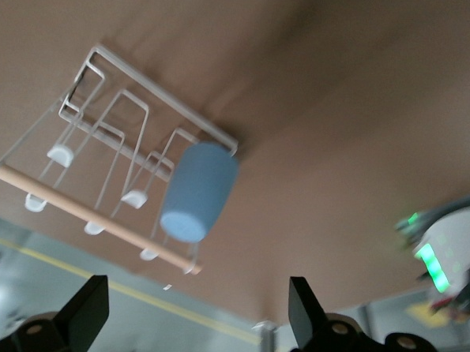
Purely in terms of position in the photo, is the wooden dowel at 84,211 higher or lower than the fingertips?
higher
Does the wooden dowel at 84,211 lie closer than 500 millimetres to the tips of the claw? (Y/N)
Y
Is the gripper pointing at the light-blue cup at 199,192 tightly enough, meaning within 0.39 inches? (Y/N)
N
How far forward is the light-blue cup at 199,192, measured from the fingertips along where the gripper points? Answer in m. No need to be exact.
0.18 metres
